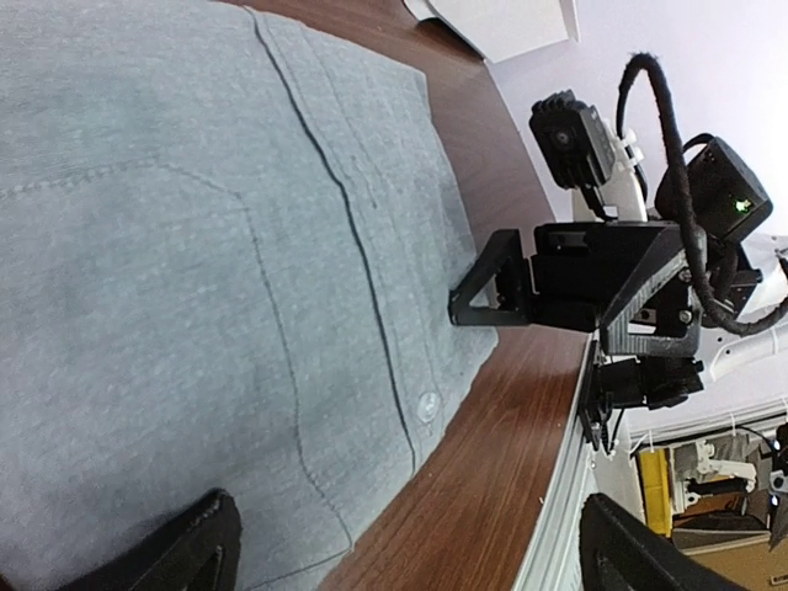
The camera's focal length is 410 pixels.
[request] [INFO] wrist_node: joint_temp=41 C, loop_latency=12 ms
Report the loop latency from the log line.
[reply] 12 ms
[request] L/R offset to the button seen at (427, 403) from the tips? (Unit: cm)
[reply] Right 0.9 cm.
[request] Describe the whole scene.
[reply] A grey-blue piece of clothing with visible seams and a button lies on a brown wood-look table. A black robot arm with a gripper reaches in from the right, its tip at the edge of the fabric. Behind it are a pale wall, metal rails and some equipment, including a yellow object.
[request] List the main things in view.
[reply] Grey-blue garment, brown tabletop, black robot gripper, cable, metal rail, yellow object
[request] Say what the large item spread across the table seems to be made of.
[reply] Woven fabric, possibly denim
